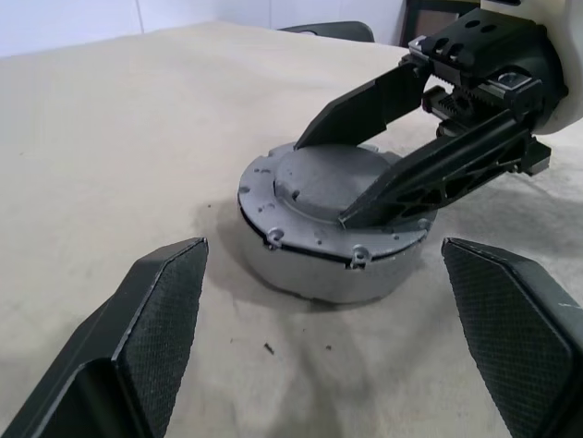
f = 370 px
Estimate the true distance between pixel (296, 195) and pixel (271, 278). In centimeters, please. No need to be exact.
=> approximately 4 cm
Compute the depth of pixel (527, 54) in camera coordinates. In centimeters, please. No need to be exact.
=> approximately 14 cm
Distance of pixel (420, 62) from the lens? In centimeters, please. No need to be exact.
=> approximately 17 cm
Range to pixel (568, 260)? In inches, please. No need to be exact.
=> approximately 7 in
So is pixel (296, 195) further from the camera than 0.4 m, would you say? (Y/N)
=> N
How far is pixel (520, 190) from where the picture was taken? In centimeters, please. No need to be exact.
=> approximately 24 cm
